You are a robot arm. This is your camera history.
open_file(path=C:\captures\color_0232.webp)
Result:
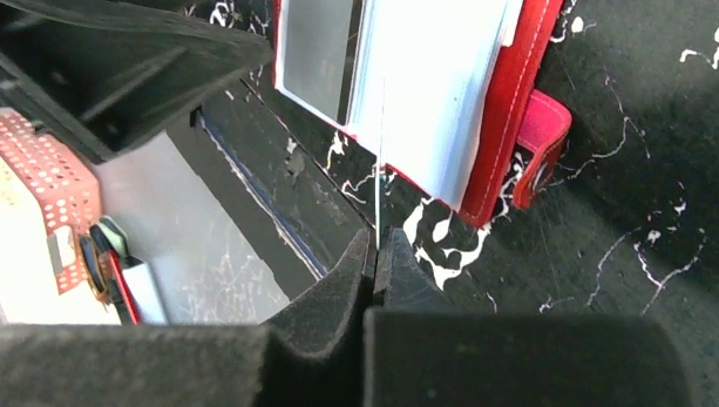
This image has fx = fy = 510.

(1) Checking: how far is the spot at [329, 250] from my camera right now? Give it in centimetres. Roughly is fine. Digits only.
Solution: 32
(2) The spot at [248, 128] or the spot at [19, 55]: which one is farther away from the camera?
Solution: spot at [248, 128]
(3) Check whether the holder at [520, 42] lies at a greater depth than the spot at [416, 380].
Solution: yes
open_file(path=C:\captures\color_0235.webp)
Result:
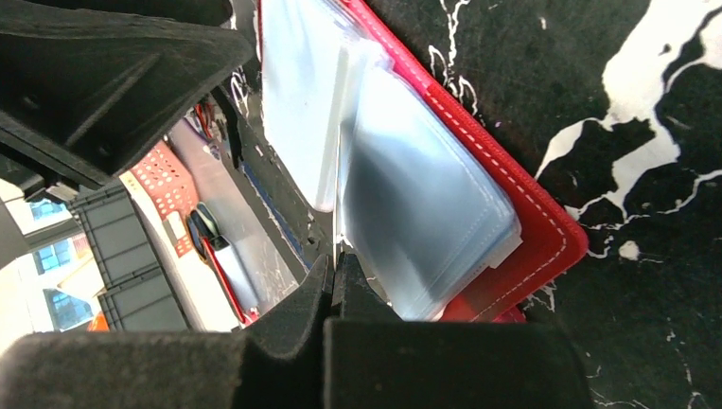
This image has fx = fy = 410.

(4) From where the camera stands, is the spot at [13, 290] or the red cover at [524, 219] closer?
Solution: red cover at [524, 219]
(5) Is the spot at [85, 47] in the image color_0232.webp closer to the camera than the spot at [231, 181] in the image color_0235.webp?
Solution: yes
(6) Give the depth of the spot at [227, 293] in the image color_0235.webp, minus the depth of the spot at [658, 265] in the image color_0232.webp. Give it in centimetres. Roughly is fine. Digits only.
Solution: 49
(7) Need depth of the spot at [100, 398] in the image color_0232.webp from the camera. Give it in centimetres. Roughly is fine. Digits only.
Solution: 3
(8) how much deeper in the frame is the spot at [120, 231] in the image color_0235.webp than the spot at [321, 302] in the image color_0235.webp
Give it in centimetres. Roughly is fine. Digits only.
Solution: 228
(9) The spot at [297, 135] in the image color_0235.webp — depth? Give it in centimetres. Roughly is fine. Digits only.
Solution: 18
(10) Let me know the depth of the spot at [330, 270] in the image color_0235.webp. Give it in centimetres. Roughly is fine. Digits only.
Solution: 12
